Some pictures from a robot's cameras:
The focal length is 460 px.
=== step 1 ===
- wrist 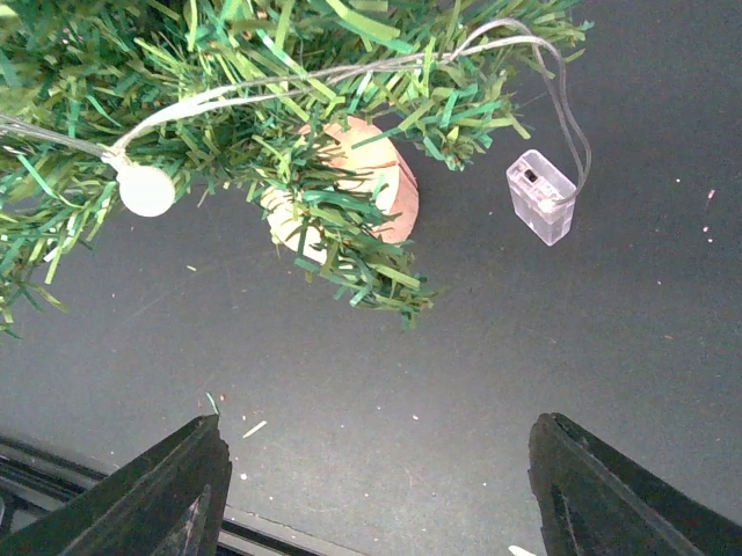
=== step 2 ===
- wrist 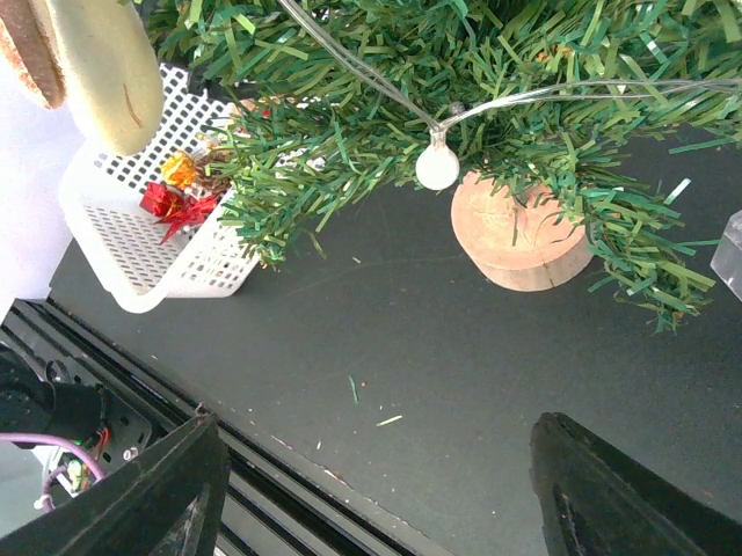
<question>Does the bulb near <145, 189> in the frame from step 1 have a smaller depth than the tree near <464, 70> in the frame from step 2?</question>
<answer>yes</answer>
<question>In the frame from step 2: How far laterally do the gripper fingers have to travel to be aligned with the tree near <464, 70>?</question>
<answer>right 31 mm</answer>
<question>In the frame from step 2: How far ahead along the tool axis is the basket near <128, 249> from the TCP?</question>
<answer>343 mm</answer>
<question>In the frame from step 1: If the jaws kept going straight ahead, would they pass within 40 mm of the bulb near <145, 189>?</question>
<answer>no</answer>
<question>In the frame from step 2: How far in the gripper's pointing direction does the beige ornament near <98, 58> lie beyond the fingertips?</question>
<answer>54 mm</answer>
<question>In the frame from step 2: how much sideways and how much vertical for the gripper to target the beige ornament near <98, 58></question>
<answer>left 72 mm, up 72 mm</answer>
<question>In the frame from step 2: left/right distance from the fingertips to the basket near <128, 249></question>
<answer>left 248 mm</answer>
